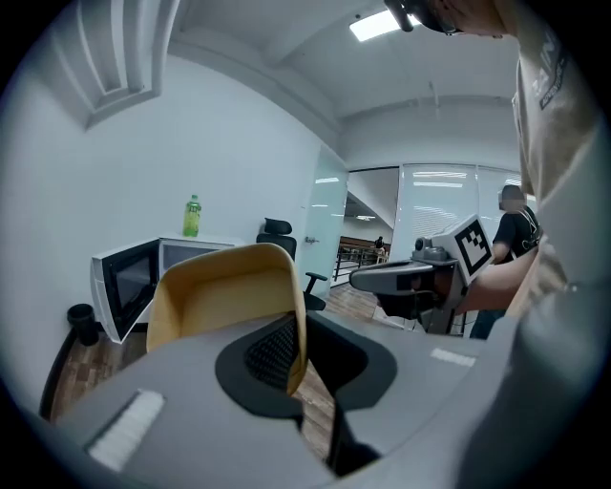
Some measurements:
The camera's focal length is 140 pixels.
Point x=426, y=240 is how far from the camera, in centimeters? 17.3 cm.
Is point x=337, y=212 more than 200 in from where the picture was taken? No.
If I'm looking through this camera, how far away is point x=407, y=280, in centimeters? 14.7 cm.
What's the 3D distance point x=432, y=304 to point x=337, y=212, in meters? 2.241 m.
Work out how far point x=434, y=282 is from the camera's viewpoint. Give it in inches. 5.6 in.
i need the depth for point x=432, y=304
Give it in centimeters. 14.9 cm.
